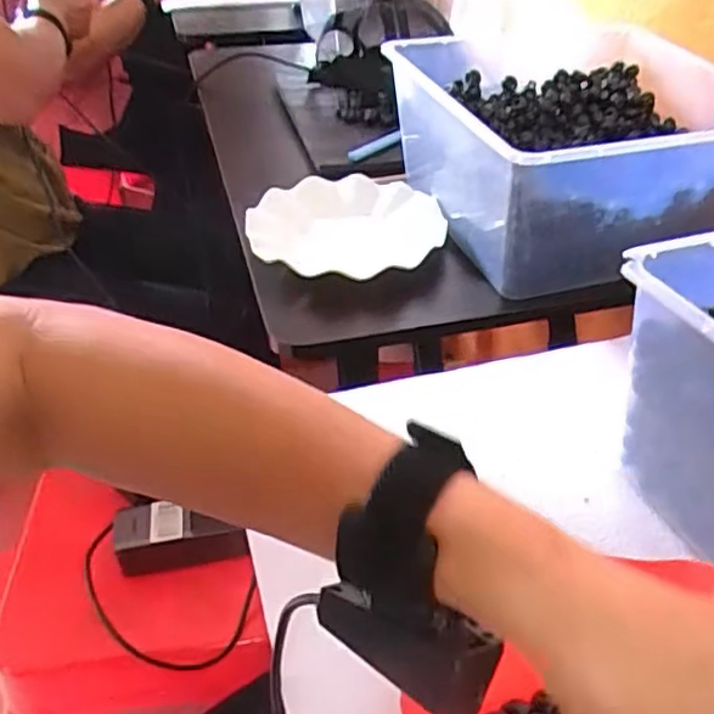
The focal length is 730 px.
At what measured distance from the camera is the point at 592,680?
209mm

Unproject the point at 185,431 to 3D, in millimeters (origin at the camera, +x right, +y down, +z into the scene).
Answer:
(-62, 27, 272)

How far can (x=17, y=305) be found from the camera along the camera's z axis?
30.2 centimetres

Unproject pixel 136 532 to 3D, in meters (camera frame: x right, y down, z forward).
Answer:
(-0.207, 0.166, 0.711)

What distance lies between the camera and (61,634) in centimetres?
69.2

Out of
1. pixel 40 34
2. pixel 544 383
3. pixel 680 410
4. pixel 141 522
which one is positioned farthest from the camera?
pixel 40 34

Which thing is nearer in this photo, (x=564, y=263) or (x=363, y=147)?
(x=564, y=263)

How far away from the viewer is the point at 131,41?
1327 millimetres

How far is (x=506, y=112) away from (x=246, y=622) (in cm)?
57.6

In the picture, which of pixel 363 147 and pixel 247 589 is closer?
pixel 247 589

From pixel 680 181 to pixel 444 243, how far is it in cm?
21.1

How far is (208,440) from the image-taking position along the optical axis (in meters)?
0.271

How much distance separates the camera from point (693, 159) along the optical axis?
1.916 ft

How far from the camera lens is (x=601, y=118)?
2.533 ft

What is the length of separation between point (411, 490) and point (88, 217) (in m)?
0.952

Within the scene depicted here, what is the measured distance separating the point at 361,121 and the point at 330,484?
707 millimetres

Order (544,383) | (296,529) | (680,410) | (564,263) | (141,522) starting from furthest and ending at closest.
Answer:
(141,522) > (564,263) > (544,383) > (680,410) > (296,529)

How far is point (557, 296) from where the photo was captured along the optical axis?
632 mm

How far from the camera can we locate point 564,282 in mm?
645

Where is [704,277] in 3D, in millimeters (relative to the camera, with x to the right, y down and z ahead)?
(206, -47, 420)

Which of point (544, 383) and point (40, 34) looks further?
point (40, 34)
